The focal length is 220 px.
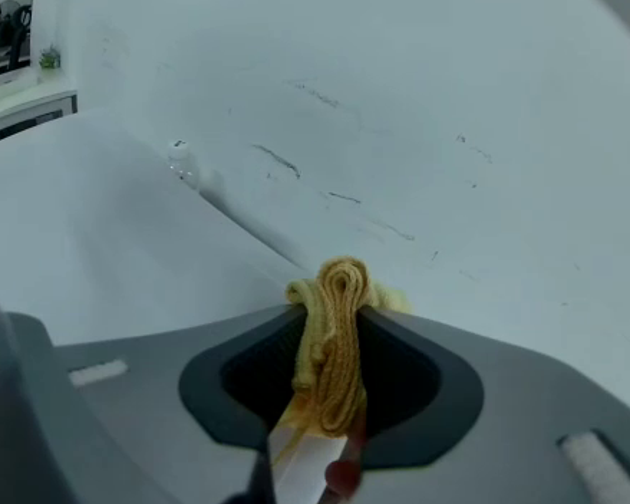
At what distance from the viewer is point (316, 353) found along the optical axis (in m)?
0.10

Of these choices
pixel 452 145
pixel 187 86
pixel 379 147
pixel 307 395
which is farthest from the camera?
pixel 187 86

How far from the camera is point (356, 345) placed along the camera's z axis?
10.0 centimetres

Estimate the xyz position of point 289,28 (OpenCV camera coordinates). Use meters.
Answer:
(-0.035, -0.238, 0.157)

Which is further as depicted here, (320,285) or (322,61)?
(322,61)

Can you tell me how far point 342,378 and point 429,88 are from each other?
0.23 meters

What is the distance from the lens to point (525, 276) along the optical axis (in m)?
0.20

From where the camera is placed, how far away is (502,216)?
0.596 ft

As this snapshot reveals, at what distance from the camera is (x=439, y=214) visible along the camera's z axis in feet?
0.70

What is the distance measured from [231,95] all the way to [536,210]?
0.40 metres

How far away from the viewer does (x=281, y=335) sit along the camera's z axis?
8.7cm

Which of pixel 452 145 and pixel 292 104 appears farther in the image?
pixel 292 104

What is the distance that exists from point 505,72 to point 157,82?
1.743 feet

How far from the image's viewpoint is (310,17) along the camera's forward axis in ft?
0.47

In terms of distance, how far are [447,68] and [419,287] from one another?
0.27m

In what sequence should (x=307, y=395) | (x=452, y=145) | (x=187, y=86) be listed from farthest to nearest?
(x=187, y=86), (x=452, y=145), (x=307, y=395)

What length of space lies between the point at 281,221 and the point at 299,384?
0.25 meters

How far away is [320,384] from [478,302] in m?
0.27

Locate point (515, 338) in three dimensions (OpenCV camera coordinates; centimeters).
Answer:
(31.2, 15.7, 26.5)

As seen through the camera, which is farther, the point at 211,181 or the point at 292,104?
the point at 211,181

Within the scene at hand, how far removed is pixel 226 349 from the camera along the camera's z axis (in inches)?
2.68

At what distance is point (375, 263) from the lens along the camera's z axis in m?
0.29

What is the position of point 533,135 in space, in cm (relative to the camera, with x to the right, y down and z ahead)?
(20.4, -9.7, 12.4)
